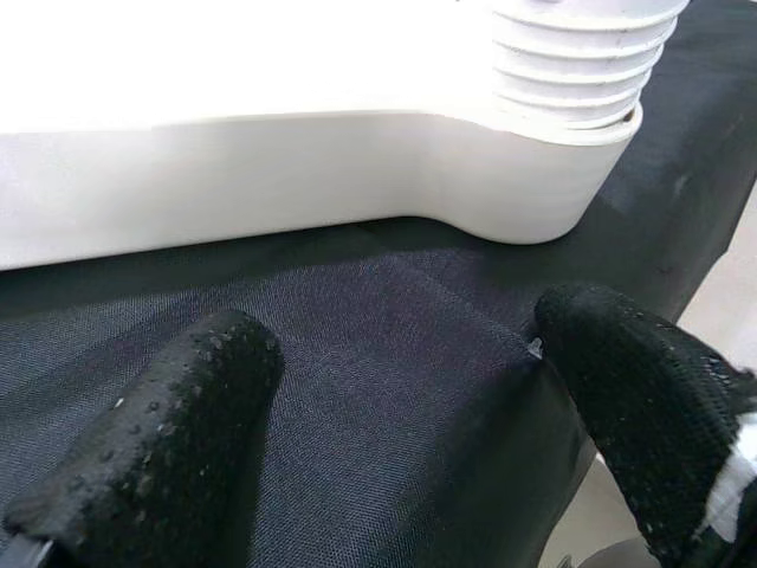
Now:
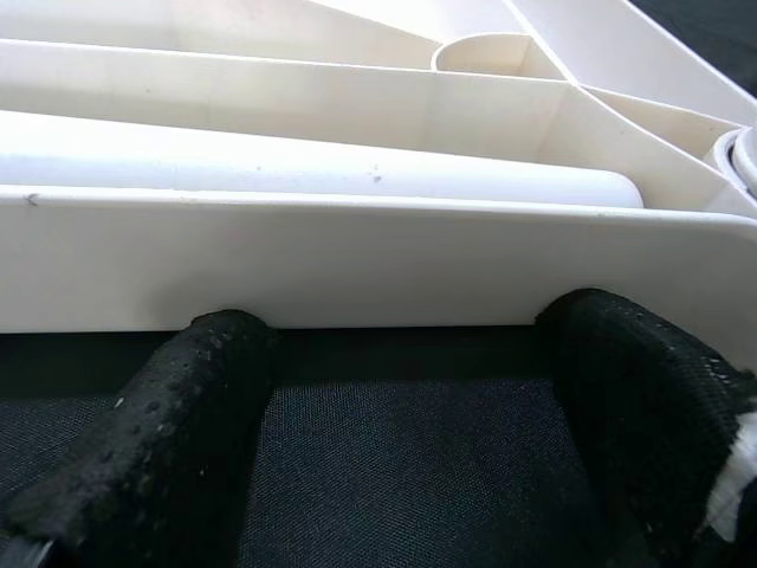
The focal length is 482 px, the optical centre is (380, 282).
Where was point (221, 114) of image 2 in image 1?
out of view
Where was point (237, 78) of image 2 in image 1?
out of view
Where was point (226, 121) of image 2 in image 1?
out of view
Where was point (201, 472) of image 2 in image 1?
on the gripper
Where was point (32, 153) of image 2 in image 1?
out of view
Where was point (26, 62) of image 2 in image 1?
out of view
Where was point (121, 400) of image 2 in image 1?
on the gripper
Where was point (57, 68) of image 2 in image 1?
out of view
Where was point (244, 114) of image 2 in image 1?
out of view
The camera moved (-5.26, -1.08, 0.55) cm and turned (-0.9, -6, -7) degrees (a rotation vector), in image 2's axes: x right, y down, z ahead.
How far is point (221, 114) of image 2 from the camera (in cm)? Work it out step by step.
In image 1: out of view, so can't triangulate
Depth ≈ 11.7 cm
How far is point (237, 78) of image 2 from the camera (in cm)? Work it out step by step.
In image 1: out of view, so can't triangulate
Depth ≈ 11.3 cm
